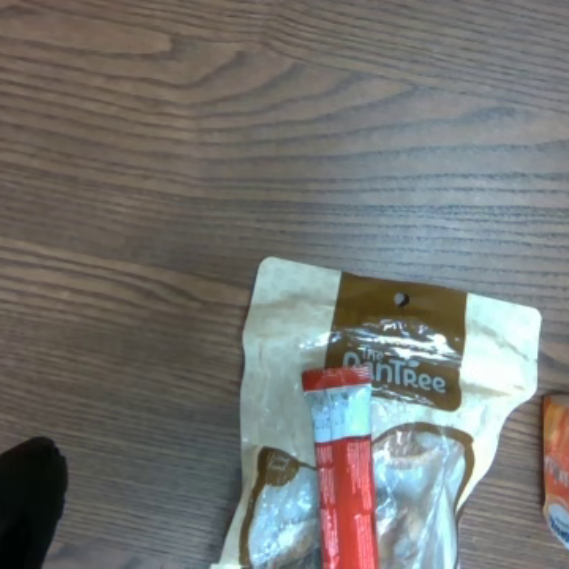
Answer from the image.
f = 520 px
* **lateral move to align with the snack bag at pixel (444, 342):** right by 2.3 inches
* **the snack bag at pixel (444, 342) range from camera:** 10.4 inches
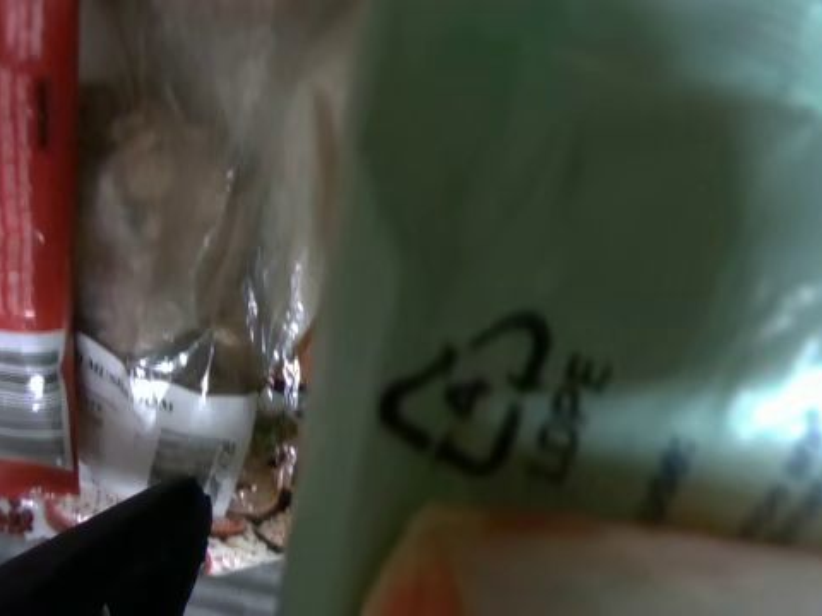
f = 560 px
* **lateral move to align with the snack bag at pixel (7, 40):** left by 2.7 inches
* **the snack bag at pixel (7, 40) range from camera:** 3.1 inches
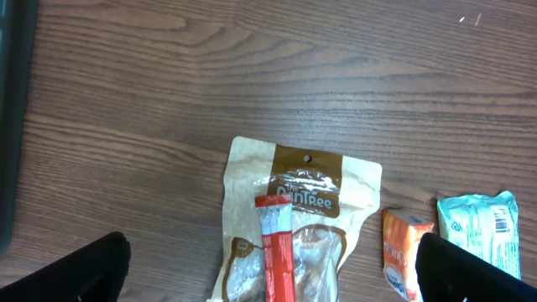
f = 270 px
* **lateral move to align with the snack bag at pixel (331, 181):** right by 2.4 inches
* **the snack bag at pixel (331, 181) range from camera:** 10.4 inches
